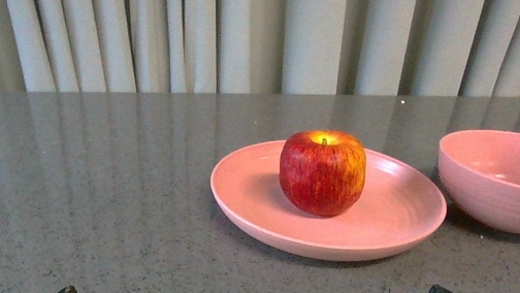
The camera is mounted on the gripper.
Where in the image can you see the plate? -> column 394, row 225
